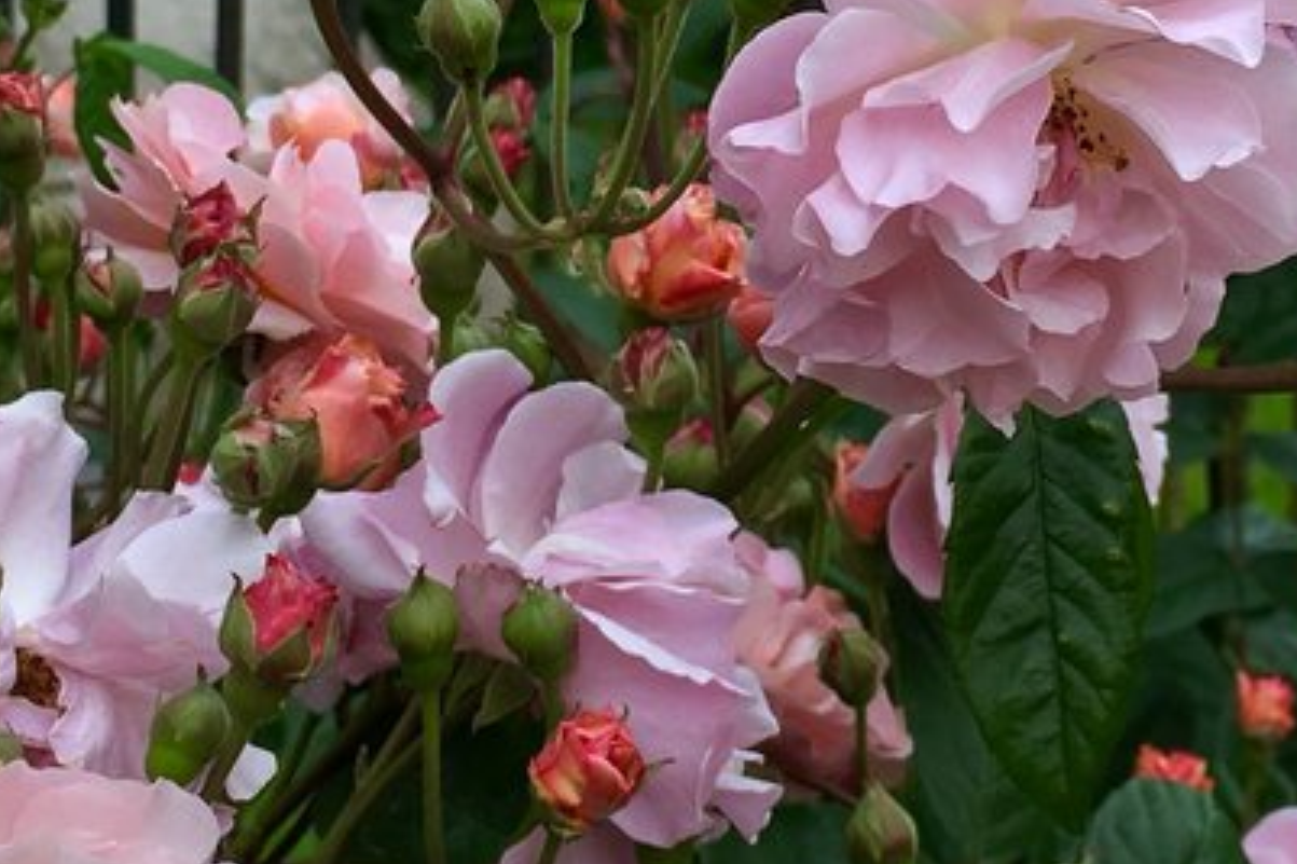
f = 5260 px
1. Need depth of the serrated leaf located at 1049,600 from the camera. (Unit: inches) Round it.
29 in.
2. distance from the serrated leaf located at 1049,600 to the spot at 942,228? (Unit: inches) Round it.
3 in.
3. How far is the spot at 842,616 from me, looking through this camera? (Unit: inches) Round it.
30 in.
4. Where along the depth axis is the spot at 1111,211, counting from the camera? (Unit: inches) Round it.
27 in.
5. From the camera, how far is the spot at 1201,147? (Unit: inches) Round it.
27 in.
